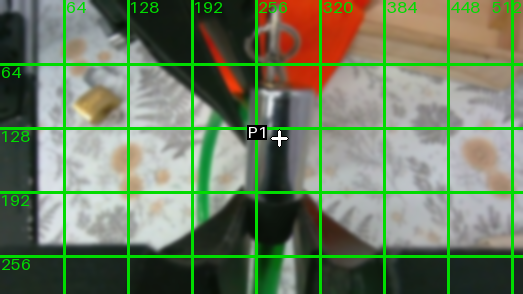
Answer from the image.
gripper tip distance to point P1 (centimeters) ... 5.5
